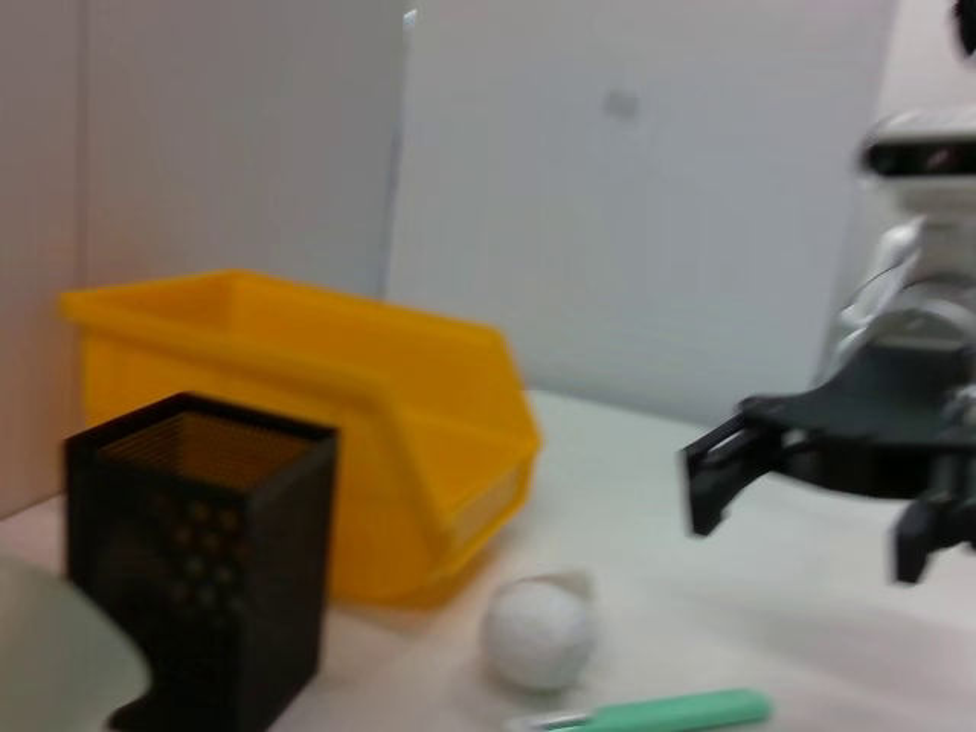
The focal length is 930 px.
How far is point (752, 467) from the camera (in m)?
0.361
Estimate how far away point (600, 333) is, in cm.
83.8
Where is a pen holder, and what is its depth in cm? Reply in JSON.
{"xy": [202, 496], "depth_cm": 30.3}
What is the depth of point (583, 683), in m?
0.411
